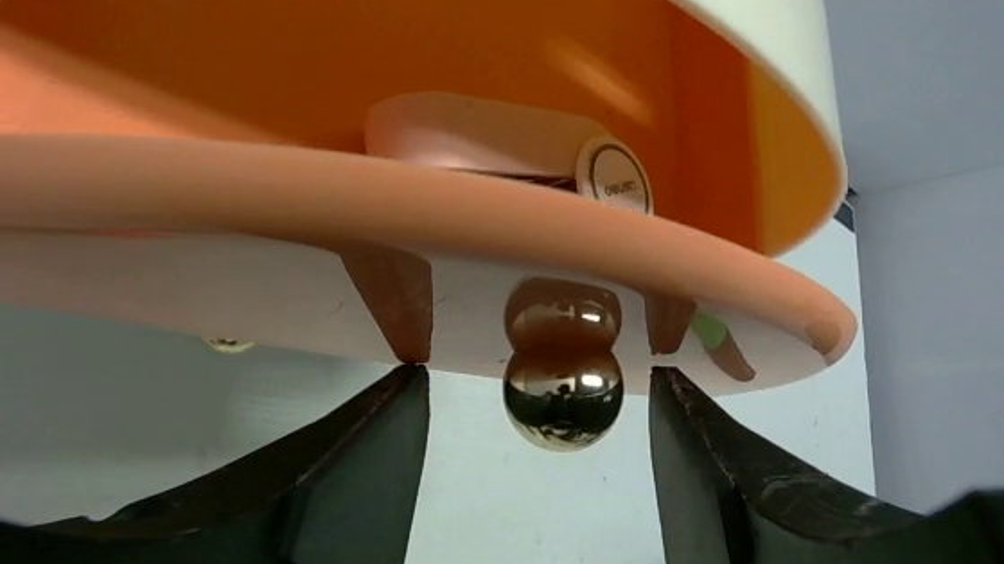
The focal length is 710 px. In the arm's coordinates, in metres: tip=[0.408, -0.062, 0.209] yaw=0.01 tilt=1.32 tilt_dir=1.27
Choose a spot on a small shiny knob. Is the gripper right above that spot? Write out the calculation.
Small shiny knob: pixel (561, 392)
Where the gripper would land: (536, 380)
Gap right in the image ≈ -0.018 m (measured in the arm's xy plane; from this camera angle, the point appears right of the landing spot)
Gap up in the image ≈ -0.007 m
Image right, in the arm's axes = (cos(yaw), sin(yaw)) = (cos(0.01), sin(0.01)) = (1.000, 0.010)
Image up, in the arm's axes = (-sin(yaw), cos(yaw)) = (-0.010, 1.000)
Move = gap right · image right + gap up · image up = -0.018 · (1.000, 0.010) + (-0.007) · (-0.010, 1.000) = (-0.018, -0.007) m
New position = tip + move = (0.408, -0.062) + (-0.018, -0.007) = (0.390, -0.069) m
Distance to move = √((-0.018)² + (-0.007)²) = 0.019 m
Lined up (within 0.02 m)? 0.019 < 0.02, so yes
